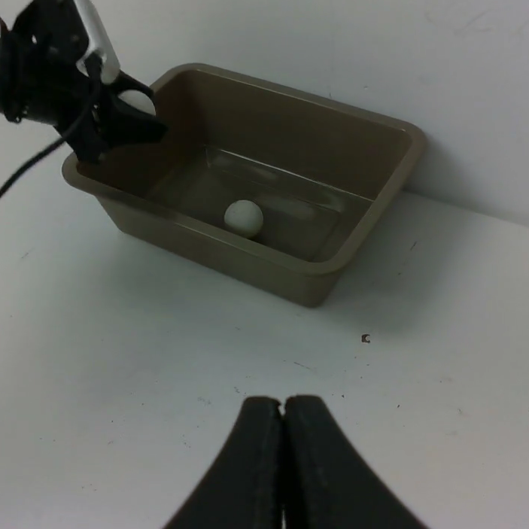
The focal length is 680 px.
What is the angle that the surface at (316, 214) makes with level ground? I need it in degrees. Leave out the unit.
0

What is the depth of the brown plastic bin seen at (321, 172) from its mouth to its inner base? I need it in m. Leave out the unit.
0.096

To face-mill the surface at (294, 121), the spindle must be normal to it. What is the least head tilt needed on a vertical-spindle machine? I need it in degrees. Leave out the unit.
89

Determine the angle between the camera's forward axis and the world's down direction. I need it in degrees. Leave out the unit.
43

